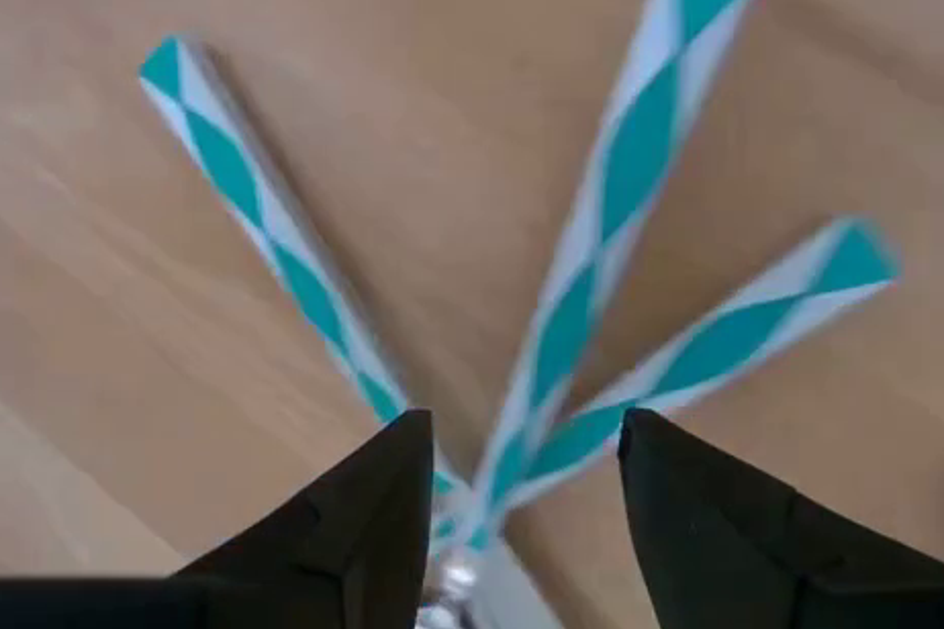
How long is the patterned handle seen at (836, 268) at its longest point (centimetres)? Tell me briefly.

Roughly 8.4 centimetres.

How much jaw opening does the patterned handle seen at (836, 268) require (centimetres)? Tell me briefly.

It's about 1.3 centimetres across.

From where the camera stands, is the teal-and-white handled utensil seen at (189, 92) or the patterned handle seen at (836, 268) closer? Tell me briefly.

That would be the patterned handle.

